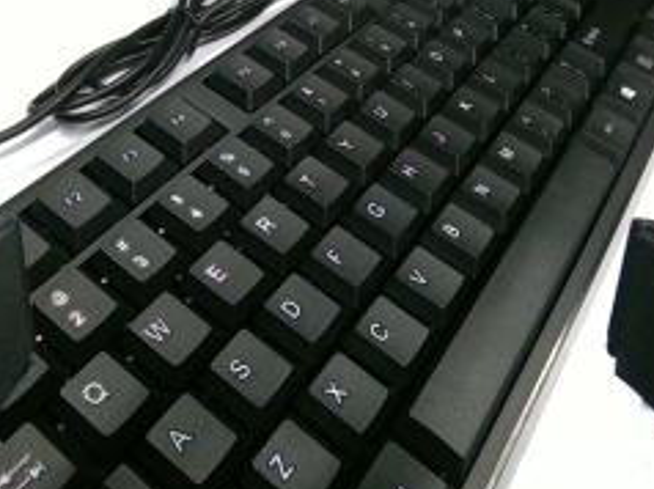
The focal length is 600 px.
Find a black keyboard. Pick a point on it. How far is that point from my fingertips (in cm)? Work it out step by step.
Where the fingertips would meet: pixel (317, 237), depth: about 11.4 cm
Black keyboard: pixel (317, 243), depth: about 15.6 cm
Ahead = object depth - fingertip depth = 15.6 - 11.4 = 4.2 cm
Right of the fingertips: about 0.4 cm
Down from the fingertips: about 0.4 cm
Total distance = sqrt(ahead^2 + right^2 + down^2) = sqrt(4.2^2 + 0.4^2 + 0.4^2) = 4.2 cm
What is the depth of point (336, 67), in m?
0.19
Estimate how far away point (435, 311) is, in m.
0.14
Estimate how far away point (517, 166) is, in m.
0.18
